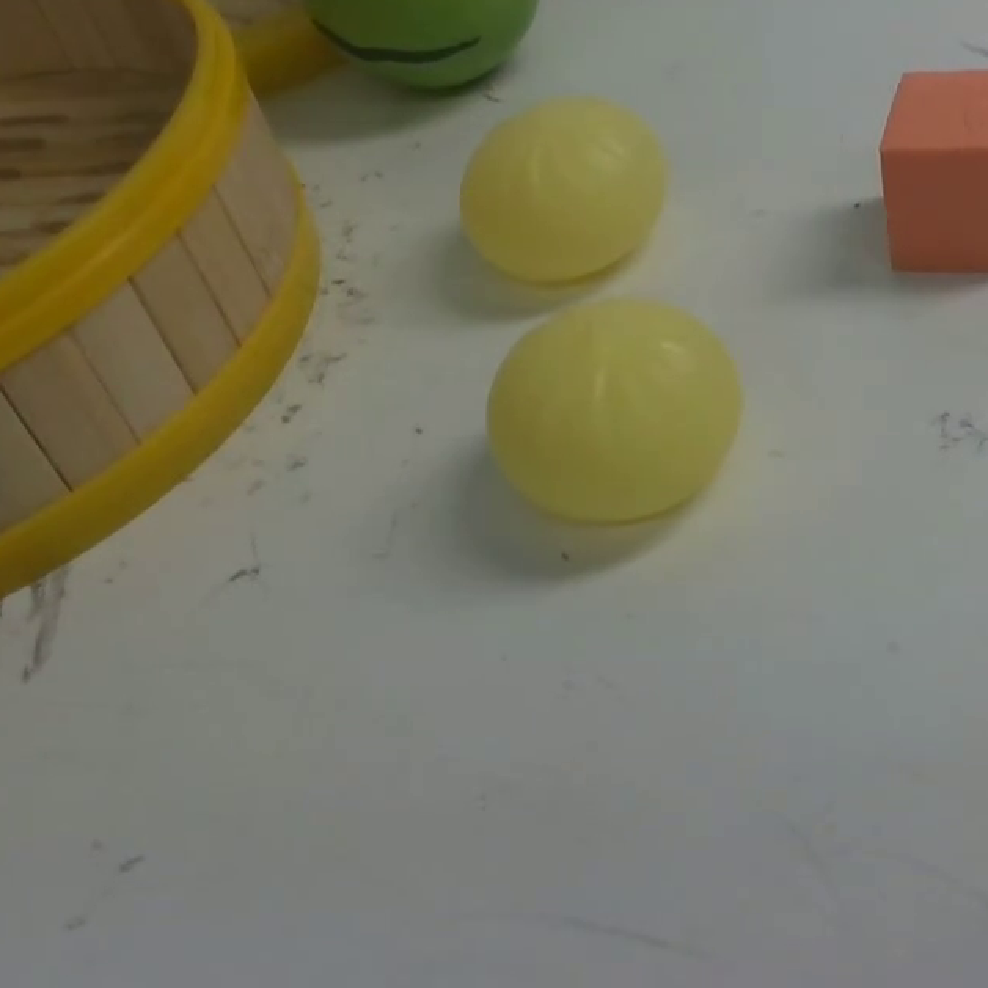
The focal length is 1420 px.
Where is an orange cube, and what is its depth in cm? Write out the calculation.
Position in the image: (965, 129)
Edge pixels: (958, 272), (964, 71)
Span in the image = √((964 − 958)² + (272 − 71)²) = 201 px
Actual span ≈ 4.7 cm
Distance = focal length × actual span / span in the image = 1420 × 4.7 / 201 = 33.2 cm
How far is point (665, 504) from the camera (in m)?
0.295
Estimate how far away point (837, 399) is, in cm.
31.9
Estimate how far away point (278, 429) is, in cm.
35.1
